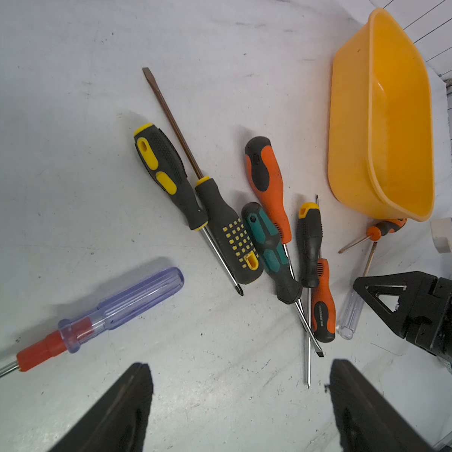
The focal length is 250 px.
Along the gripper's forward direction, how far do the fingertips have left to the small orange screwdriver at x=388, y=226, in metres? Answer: 0.26 metres.
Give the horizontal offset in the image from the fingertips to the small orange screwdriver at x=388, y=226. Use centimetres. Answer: 22 centimetres to the right.
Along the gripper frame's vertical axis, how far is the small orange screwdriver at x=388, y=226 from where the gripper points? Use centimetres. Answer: 8 centimetres down.
